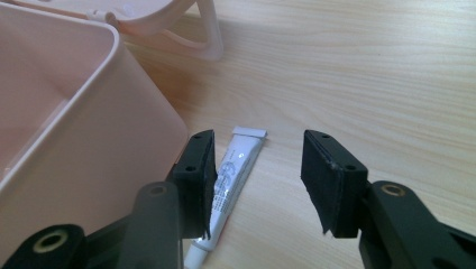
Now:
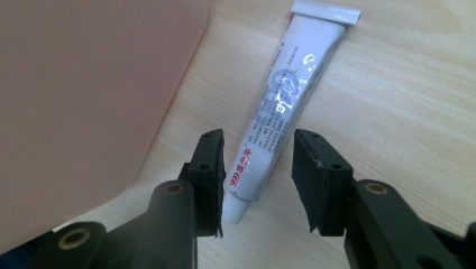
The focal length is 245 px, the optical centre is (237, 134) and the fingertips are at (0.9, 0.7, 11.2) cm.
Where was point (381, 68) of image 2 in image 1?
[285, 160]
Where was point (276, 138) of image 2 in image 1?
[222, 202]
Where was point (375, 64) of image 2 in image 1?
[282, 158]
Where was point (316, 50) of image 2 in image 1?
[244, 151]
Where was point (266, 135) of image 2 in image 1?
[216, 200]
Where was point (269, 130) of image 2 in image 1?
[218, 197]
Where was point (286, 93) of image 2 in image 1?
[228, 174]
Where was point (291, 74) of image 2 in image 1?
[231, 164]
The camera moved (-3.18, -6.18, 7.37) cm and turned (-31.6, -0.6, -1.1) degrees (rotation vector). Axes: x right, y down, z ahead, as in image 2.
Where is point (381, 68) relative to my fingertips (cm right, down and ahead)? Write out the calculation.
In image 1: (285, 160)
Lens distortion: small
Without the rotation = (285, 160) rotated by (31.6, 0.6, 1.1) degrees = (294, 18)
Shift in x = 294 - 381 = -87 px
Pixels from centre = 294 - 237 = 57 px
Depth = (focal length * move right - pixels from centre * move ahead) / shift = (245 * (-3.18) - 57 * 7.37) / (-87) = (-779.1 - 420.09) / (-87) = -1199.19 / (-87) = 13.8 cm
Right of the camera = (x - centre x) * depth / focal length = (381 - 237) * 13.8 / 245 = 8.1 cm
Down from the camera = (y - centre y) * depth / focal length = (68 - 134) * 13.8 / 245 = -3.7 cm
Offset = (right, down, depth) - fingertips = (8.1, -3.7, 13.8) - (0.9, 0.7, 11.2) = (7.2, -4.4, 2.6) cm
Would closing now pinch that exact spot? no
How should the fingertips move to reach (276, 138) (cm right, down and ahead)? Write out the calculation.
In image 1: (222, 202)
Lens distortion: small
Without the rotation = (222, 202) rotated by (31.6, 0.6, 1.1) degrees = (225, 63)
Shift in y = 63 - 138 = -75 px
Pixels from centre = 63 - 134 = -71 px
Depth = (focal length * move down - pixels from centre * move ahead) / shift = (245 * (-6.18) - (-71) * 7.37) / (-75) = (-1514.1 - (-523.27)) / (-75) = -990.83 / (-75) = 13.2 cm
Right of the camera = (x - centre x) * depth / focal length = (276 - 237) * 13.2 / 245 = 2.1 cm
Down from the camera = (y - centre y) * depth / focal length = (138 - 134) * 13.2 / 245 = 0.2 cm
Offset = (right, down, depth) - fingertips = (2.1, 0.2, 13.2) - (0.9, 0.7, 11.2) = (1.2, -0.5, 2.0) cm
Would closing now pinch that exact spot? no
